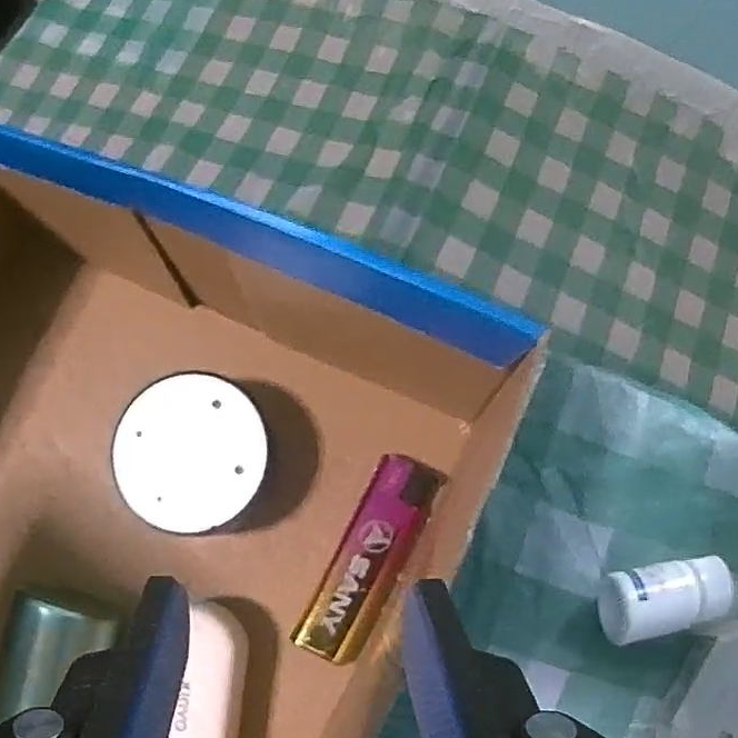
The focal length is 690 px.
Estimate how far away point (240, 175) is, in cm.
67.6
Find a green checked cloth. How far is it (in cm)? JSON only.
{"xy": [547, 176], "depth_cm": 62.6}
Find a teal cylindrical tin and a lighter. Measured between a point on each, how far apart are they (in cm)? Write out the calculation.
Teal cylindrical tin: pixel (52, 637), depth ≈ 22.2 cm
Lighter: pixel (366, 559), depth ≈ 24.4 cm
Difference across the image ≈ 11.4 cm
Depth difference = 24.4 - 22.2 = 2.2 cm
Straight-line distance = √(difference across the image² + depth difference²) = √(11.4² + 2.2²) = 11.6 cm
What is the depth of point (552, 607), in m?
0.24
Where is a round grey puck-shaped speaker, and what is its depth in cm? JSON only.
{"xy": [191, 450], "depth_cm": 24.1}
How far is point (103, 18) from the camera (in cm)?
74.1
